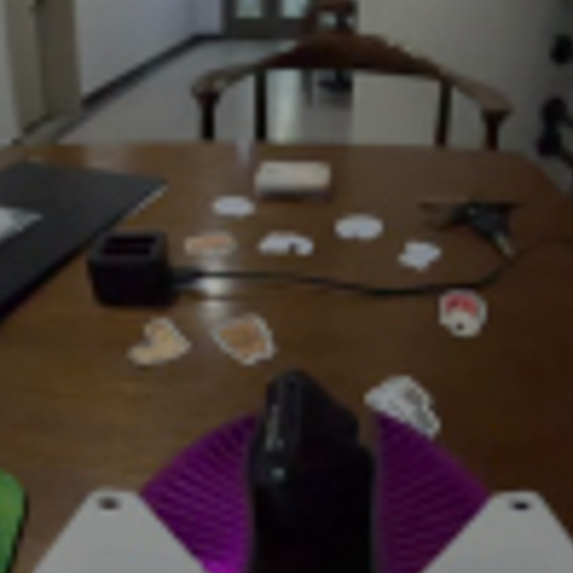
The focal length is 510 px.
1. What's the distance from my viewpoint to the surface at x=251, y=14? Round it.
~605 cm
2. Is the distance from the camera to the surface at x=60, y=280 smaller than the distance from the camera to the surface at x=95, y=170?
yep
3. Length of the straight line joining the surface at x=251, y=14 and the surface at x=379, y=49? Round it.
~585 cm
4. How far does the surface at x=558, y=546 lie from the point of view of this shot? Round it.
~7 cm
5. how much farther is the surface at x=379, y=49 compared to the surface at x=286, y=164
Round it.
~61 cm
